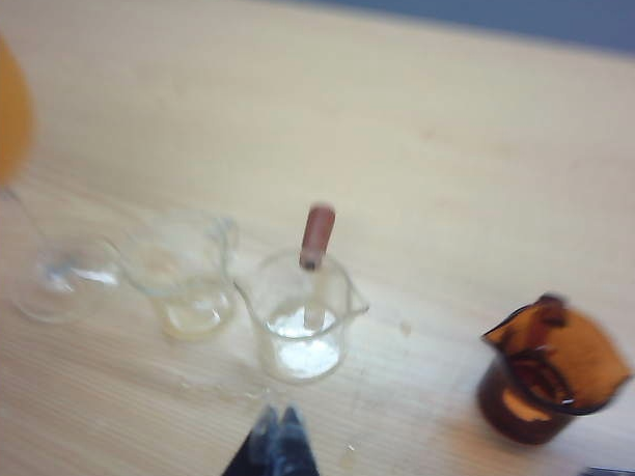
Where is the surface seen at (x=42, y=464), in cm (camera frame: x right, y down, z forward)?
(-15.2, 12.5, 26.4)

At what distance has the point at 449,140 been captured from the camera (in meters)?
0.424

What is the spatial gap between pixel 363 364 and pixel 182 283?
0.454 ft

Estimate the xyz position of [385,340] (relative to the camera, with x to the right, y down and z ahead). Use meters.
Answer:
(0.044, 0.067, 0.306)

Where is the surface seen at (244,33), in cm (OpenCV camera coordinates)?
(-8.4, -23.6, 54.5)

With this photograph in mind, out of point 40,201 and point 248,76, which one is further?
point 248,76

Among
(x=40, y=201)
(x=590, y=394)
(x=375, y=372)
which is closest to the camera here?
(x=590, y=394)

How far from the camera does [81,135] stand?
436 mm

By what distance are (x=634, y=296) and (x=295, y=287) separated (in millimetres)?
234

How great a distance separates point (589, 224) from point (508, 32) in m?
0.280

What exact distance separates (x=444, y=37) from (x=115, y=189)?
388mm

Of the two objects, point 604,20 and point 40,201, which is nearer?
point 40,201

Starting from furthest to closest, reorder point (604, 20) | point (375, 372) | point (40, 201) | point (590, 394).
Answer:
point (604, 20) → point (40, 201) → point (375, 372) → point (590, 394)

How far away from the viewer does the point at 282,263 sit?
1.130ft

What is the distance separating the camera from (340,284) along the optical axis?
332mm

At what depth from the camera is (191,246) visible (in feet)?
1.166

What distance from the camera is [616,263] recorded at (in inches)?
13.38

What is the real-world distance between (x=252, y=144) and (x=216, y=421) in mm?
242

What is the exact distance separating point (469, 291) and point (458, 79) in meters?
0.257

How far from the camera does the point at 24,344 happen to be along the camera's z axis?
30.8cm

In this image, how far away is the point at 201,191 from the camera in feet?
1.282

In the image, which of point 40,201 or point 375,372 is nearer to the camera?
point 375,372

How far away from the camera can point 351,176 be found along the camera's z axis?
398mm
